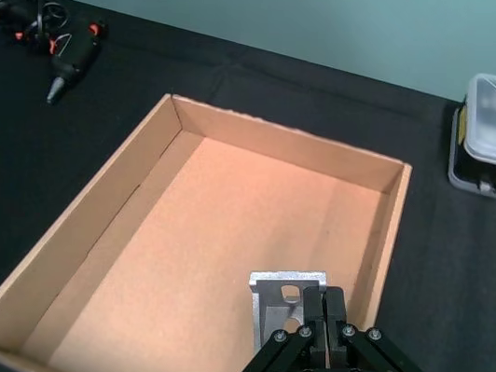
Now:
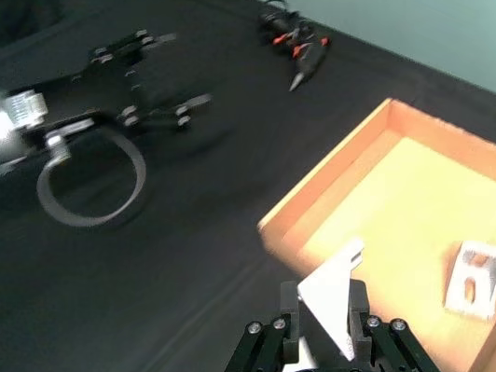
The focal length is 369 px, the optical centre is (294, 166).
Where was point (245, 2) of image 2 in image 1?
out of view
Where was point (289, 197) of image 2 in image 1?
[14, 277]
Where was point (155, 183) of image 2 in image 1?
out of view
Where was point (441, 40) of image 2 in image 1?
[264, 10]
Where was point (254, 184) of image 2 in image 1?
out of view
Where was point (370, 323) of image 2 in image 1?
on the gripper
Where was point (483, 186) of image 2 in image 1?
[302, 179]
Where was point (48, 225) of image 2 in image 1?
out of view
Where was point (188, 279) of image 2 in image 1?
out of view
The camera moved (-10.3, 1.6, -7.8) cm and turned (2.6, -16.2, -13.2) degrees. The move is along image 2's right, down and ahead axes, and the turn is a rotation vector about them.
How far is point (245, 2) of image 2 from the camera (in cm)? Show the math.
Match in image 1: out of view, so can't triangulate
Depth by eye ≈ 63.3 cm
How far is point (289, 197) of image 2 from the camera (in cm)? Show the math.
Match in image 1: (14, 277)
Lens distortion: small
With the camera's turn undone = (14, 277) rotated by (-2.6, 16.2, 13.2) degrees = (134, 230)
Shift in x = 134 − 289 = -155 px
Pixels from centre = 134 − 294 = -160 px
Depth = (focal length × move right − pixels from centre × move ahead) / shift = (369 × (-10.3) − (-160) × (-7.8)) / (-155) = (-3800.7 − 1248) / (-155) = -5048.7 / (-155) = 32.6 cm
